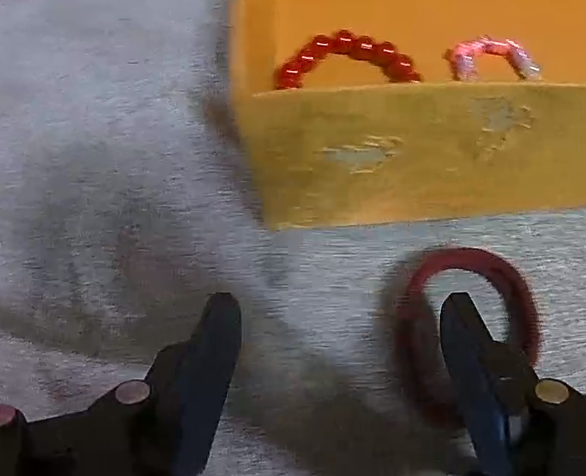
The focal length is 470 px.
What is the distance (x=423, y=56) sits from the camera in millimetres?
175

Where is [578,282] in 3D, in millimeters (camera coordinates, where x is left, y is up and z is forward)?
(-92, -17, 131)

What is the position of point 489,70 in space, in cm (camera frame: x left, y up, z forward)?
(-7.8, 6.6, 16.4)

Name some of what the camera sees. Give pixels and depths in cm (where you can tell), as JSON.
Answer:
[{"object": "dark red hair band", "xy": [417, 346]}, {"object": "orange box", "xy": [562, 149], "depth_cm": 11.1}, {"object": "grey cloth", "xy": [33, 158], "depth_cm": 17.1}, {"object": "red bead bracelet", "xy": [347, 51]}]

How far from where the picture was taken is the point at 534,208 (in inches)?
5.51

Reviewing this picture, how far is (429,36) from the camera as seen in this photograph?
183 mm

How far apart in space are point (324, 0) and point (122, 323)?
0.553 feet

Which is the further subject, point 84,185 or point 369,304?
point 84,185

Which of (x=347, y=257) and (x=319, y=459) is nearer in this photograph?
(x=319, y=459)

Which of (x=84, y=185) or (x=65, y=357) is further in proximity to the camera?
(x=84, y=185)

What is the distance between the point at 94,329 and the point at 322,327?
72 mm

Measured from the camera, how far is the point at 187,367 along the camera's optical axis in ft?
0.295

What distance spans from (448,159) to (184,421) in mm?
89

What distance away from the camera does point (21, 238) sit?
154mm

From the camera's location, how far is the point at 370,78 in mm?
169

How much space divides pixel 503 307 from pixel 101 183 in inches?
5.72

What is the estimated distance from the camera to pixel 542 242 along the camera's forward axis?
0.139 metres

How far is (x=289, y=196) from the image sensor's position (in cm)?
12.9
